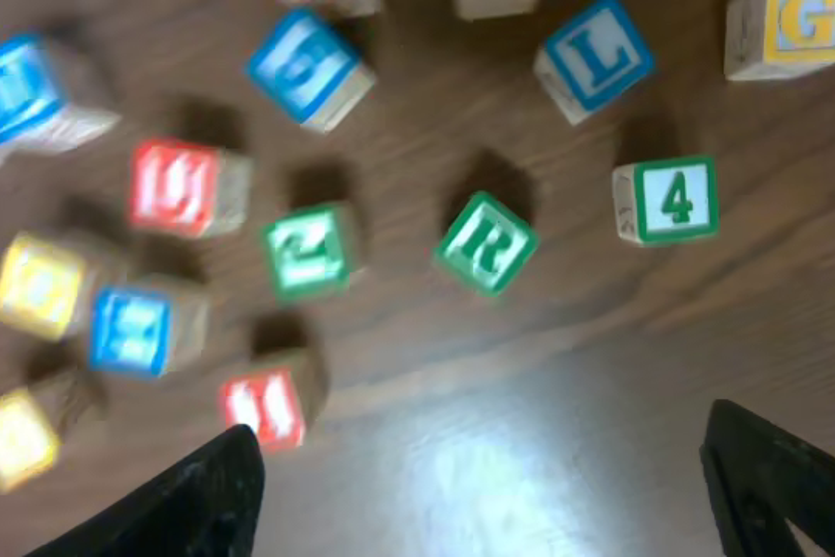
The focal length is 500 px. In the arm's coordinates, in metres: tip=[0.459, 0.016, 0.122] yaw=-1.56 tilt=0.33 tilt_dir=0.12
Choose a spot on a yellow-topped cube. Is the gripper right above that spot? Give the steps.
Yellow-topped cube: at (17, 438)
Spot straight below the gripper: (480, 324)
Gap right in the image ~ -0.191 m
Gap up in the image ~ -0.045 m
Image right, in the arm's axes = (cos(yaw), sin(yaw)) = (cos(-1.56), sin(-1.56)) = (0.011, -1.000)
Image up, in the arm's axes = (-sin(yaw), cos(yaw)) = (1.000, 0.011)
Move = gap right * image right + gap up * image up = -0.191 * (0.011, -1.000) + (-0.045) * (1.000, 0.011) = (-0.047, 0.191) m
Goal = tip + move = (0.459, 0.016) + (-0.047, 0.191) = (0.412, 0.207) m
Distance to move = sqrt((-0.047)**2 + 0.191**2) = 0.197 m
Lined up (within 0.02 m)? 0.197 >= 0.02, so no
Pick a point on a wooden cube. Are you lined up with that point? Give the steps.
Wooden cube: at (787, 33)
Spot straight below the gripper: (480, 324)
Gap right in the image ~ 0.107 m
Gap up in the image ~ 0.111 m
Image right, in the arm's axes = (cos(yaw), sin(yaw)) = (cos(-1.56), sin(-1.56)) = (0.011, -1.000)
Image up, in the arm's axes = (-sin(yaw), cos(yaw)) = (1.000, 0.011)
Move = gap right * image right + gap up * image up = 0.107 * (0.011, -1.000) + 0.111 * (1.000, 0.011) = (0.112, -0.106) m
Goal = tip + move = (0.459, 0.016) + (0.112, -0.106) = (0.571, -0.090) m
Distance to move = sqrt(0.112**2 + (-0.106)**2) = 0.154 m
Lined up (within 0.02 m)? 0.154 >= 0.02, so no
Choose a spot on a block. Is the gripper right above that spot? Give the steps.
Block: at (310, 71)
Spot straight below the gripper: (480, 324)
Gap right in the image ~ -0.062 m
Gap up in the image ~ 0.100 m
Image right, in the arm's axes = (cos(yaw), sin(yaw)) = (cos(-1.56), sin(-1.56)) = (0.011, -1.000)
Image up, in the arm's axes = (-sin(yaw), cos(yaw)) = (1.000, 0.011)
Move = gap right * image right + gap up * image up = -0.062 * (0.011, -1.000) + 0.100 * (1.000, 0.011) = (0.099, 0.063) m
Goal = tip + move = (0.459, 0.016) + (0.099, 0.063) = (0.558, 0.079) m
Distance to move = sqrt(0.099**2 + 0.063**2) = 0.117 m
Lined up (within 0.02 m)? 0.117 >= 0.02, so no
